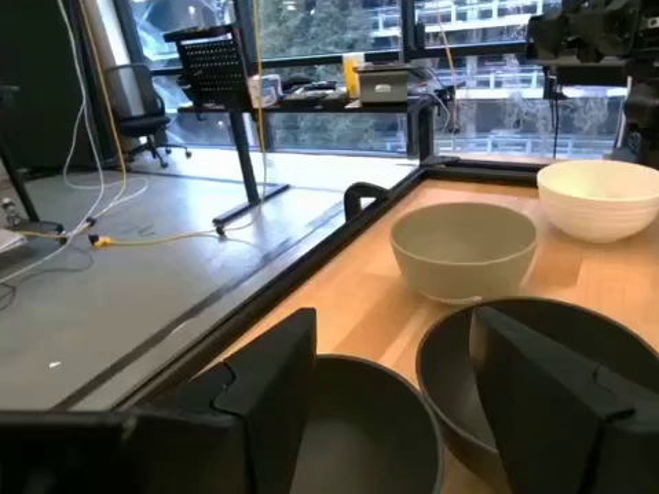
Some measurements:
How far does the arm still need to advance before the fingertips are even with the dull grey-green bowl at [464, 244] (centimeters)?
~39.6 centimeters
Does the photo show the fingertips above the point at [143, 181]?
no
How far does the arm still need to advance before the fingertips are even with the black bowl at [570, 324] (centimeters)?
~20.8 centimeters
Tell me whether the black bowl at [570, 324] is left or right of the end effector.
right
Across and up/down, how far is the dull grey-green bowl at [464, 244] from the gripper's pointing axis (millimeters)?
right 115 millimeters / down 115 millimeters
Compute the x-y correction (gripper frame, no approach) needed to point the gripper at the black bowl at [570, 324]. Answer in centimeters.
right 15.5 centimeters / down 11.6 centimeters
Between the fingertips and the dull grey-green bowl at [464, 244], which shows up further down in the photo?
the fingertips
